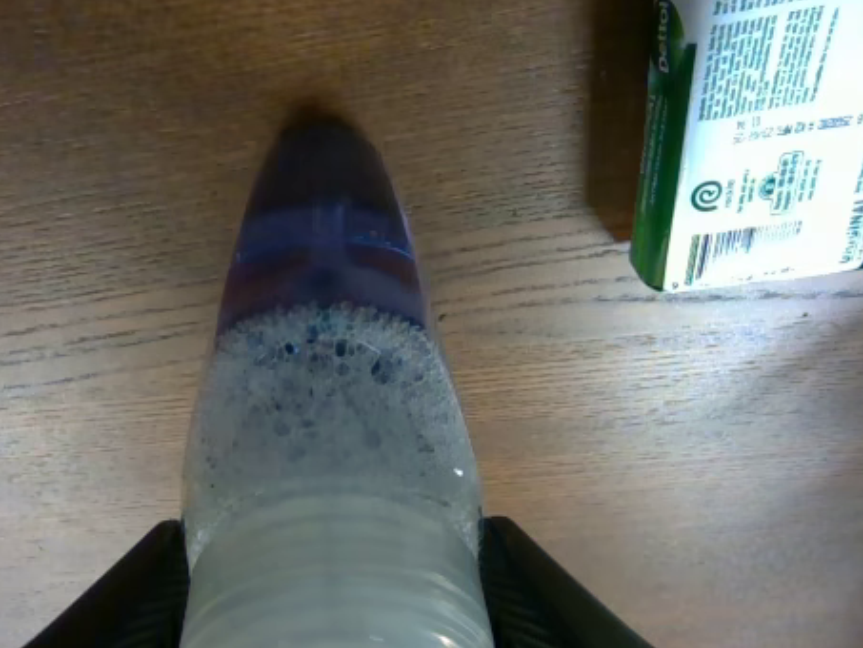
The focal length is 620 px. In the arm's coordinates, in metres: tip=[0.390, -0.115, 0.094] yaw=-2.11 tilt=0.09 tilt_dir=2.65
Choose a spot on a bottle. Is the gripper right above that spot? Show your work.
Bottle: at (330, 408)
Going straight down, the gripper lands at: (337, 263)
Gap right in the image ≈ -0.001 m
Gap up in the image ≈ 0.026 m, after correcting for the viewing angle (in raw pixels, the point is below the landing spot)
Image right, in the arm's axes = (cos(yaw), sin(yaw)) = (cos(-2.11), sin(-2.11)) = (-0.513, -0.858)
Image up, in the arm's axes = (-sin(yaw), cos(yaw)) = (0.858, -0.513)
Move = gap right × image right + gap up × image up = -0.001 × (-0.513, -0.858) + 0.026 × (0.858, -0.513) = (0.023, -0.012) m
Goal = tip + move = (0.390, -0.115) + (0.023, -0.012) = (0.413, -0.127) m
Length of the move = √(0.023² + (-0.012)²) = 0.026 m
Lined up (within 0.02 m)? 0.026 ≥ 0.02, so no
